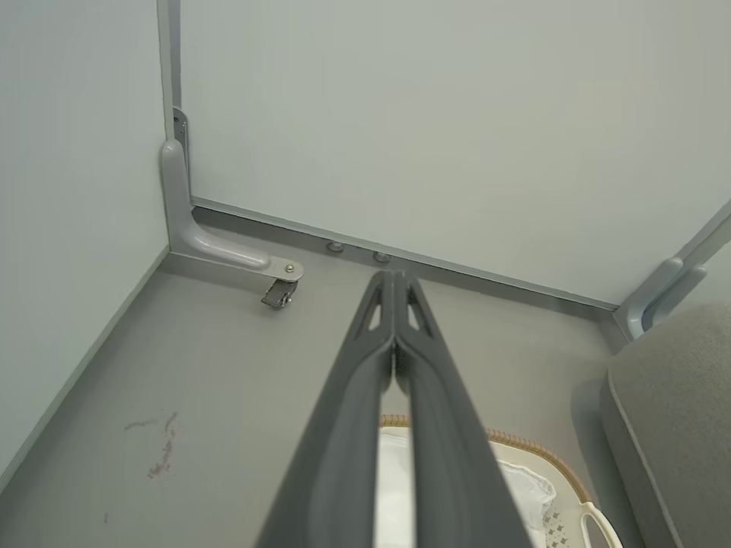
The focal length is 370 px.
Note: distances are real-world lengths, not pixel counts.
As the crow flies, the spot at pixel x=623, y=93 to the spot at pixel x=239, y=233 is 72 cm.
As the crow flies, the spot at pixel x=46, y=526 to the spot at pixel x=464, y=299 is 73 cm.
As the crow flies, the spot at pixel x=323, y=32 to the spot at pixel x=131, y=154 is 29 cm.
